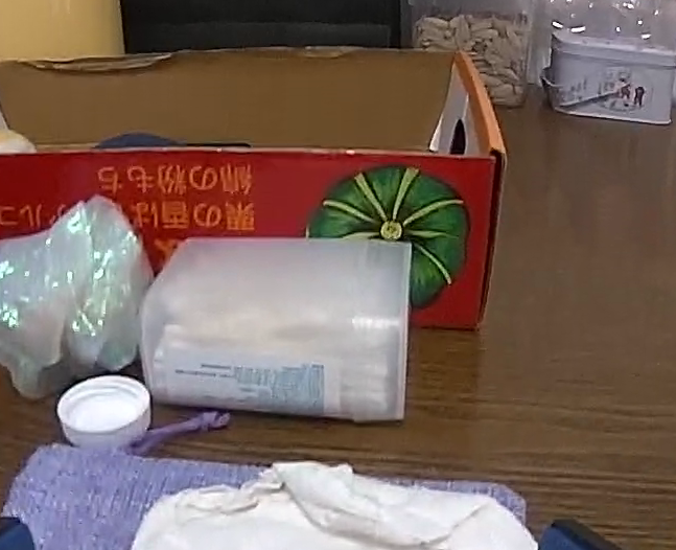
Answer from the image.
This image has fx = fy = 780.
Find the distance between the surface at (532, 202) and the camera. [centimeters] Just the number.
43.6

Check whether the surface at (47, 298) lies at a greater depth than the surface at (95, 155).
No

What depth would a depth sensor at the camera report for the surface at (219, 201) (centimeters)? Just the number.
28.2

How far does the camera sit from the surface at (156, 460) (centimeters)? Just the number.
21.8

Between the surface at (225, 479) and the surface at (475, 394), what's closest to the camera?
surface at (225, 479)

